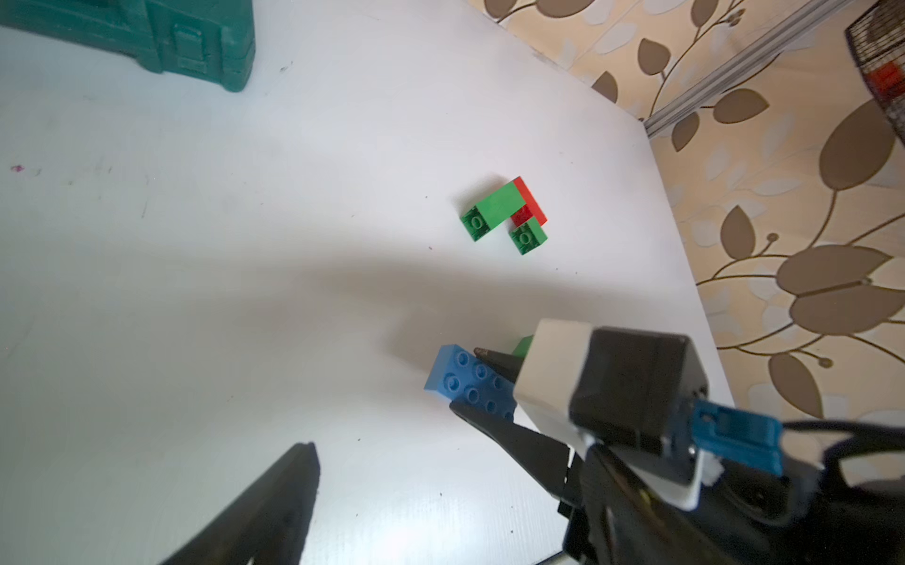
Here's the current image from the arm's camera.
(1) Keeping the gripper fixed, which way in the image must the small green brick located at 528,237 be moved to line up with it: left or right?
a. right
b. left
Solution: b. left
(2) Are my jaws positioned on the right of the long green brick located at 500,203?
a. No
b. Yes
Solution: a. No
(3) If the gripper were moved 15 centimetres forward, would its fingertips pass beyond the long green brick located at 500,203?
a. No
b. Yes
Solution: a. No
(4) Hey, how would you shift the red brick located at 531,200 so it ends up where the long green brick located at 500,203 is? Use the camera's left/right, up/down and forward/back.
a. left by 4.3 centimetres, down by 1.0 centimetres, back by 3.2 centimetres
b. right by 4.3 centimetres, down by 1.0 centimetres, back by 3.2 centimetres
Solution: a. left by 4.3 centimetres, down by 1.0 centimetres, back by 3.2 centimetres
